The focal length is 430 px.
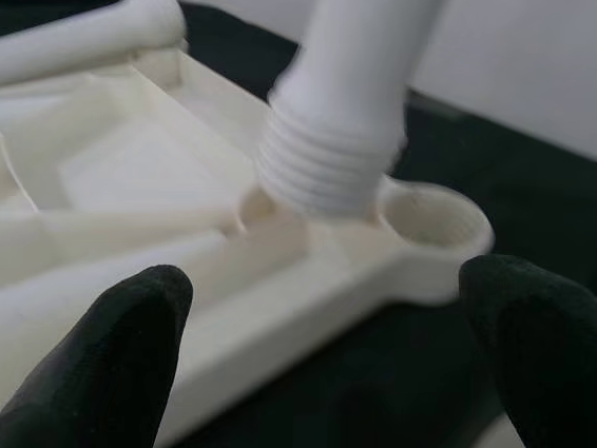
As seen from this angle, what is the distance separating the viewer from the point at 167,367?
8.3 centimetres

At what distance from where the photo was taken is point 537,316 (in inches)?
2.91

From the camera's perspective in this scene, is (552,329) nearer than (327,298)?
Yes

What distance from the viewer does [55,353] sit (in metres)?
0.065

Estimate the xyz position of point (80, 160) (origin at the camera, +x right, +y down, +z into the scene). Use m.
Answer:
(-0.167, -0.049, 0.331)

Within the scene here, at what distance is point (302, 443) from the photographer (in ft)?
0.615

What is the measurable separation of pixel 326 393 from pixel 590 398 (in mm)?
153

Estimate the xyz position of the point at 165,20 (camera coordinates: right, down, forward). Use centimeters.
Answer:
(-13.6, -20.7, 44.0)

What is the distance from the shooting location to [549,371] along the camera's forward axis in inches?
2.82

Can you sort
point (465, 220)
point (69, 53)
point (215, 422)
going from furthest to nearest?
point (69, 53) > point (465, 220) > point (215, 422)

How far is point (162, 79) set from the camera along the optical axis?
446 mm

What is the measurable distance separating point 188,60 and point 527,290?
0.445 meters

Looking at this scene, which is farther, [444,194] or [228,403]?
[444,194]

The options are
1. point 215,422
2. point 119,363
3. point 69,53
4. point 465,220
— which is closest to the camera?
point 119,363

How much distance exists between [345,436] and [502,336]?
132 millimetres

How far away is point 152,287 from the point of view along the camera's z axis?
82mm

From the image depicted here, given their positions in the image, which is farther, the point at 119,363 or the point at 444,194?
the point at 444,194

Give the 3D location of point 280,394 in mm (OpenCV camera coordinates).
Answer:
(-9, 81, 204)

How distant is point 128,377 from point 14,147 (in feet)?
1.089

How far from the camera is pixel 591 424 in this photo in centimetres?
6.4

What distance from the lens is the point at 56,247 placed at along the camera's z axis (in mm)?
226

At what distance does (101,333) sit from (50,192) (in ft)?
0.887
